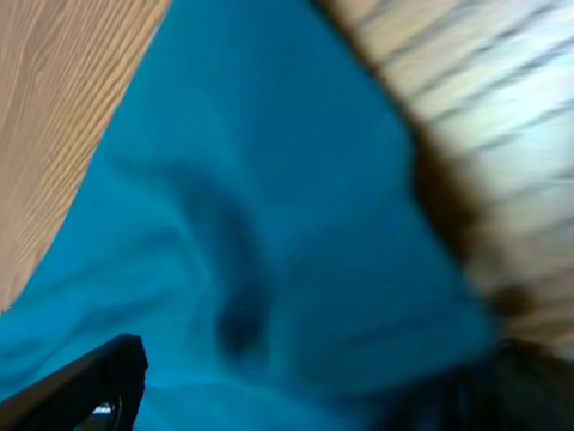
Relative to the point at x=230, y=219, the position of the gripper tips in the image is lower.
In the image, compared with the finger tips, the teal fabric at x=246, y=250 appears higher.
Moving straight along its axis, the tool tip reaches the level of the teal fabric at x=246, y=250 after 4.1 centimeters.
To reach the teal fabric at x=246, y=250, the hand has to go left.
